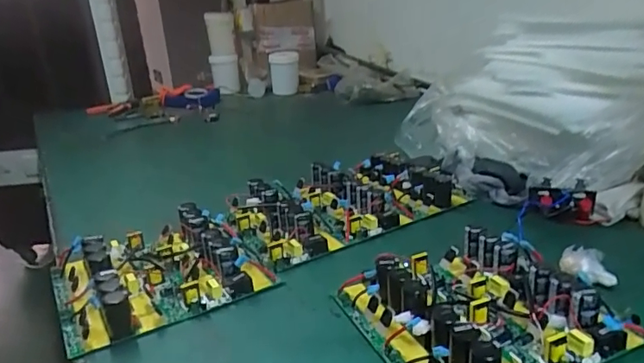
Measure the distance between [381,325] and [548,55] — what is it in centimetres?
71.9

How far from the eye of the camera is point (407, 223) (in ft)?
2.84

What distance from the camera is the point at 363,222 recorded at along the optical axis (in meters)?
0.83

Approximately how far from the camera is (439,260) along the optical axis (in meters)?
0.72

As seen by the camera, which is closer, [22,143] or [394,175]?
[394,175]

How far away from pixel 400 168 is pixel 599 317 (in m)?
0.47

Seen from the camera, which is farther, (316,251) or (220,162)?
(220,162)

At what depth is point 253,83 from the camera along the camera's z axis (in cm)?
207.1

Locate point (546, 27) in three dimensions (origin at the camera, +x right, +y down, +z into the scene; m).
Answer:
(0.452, -0.310, 1.017)

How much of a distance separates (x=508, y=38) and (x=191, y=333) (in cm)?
87.8

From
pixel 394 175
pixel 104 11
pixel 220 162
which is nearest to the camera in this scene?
pixel 394 175

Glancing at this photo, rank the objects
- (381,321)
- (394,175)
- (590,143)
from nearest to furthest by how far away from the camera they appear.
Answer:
(381,321) → (590,143) → (394,175)

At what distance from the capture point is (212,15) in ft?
6.54

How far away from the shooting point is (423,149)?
121.9 centimetres

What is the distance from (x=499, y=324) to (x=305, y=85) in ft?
5.23

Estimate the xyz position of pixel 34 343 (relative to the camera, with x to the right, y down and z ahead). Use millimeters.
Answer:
(-1181, 666, 2081)

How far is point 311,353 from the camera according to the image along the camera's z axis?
1.850ft

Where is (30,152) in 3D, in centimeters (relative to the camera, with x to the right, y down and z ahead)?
(-120.6, -12.0, 209.3)

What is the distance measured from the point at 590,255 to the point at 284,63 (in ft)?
5.08

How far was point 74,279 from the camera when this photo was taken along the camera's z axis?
0.72 m

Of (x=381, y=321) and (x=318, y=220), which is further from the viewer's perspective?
(x=318, y=220)

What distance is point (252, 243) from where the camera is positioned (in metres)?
0.84

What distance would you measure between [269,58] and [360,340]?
5.200 feet
